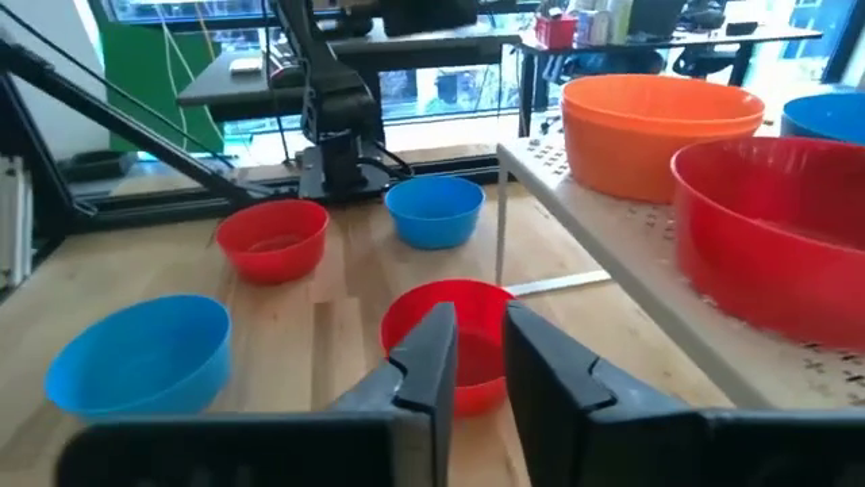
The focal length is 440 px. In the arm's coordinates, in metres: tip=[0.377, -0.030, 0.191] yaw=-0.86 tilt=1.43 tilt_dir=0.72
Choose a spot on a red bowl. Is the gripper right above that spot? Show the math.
Red bowl: pixel (479, 344)
Going straight down, the gripper lands: below the picture
Error right in the picture ≈ 0.010 m
Error up in the picture ≈ 0.205 m
Picture right, in the arm's axes = (cos(yaw), sin(yaw)) = (cos(-0.86), sin(-0.86)) = (0.652, -0.758)
Picture up, in the arm's axes = (-sin(yaw), cos(yaw)) = (0.758, 0.652)
Move = error right × picture right + error up × picture up = 0.010 × (0.652, -0.758) + 0.205 × (0.758, 0.652) = (0.162, 0.126) m
Target = tip + move = (0.377, -0.030) + (0.162, 0.126) = (0.539, 0.096) m
Distance to move = √(0.162² + 0.126²) = 0.205 m
Lined up (within 0.02 m)? 0.205 ≥ 0.02, so no
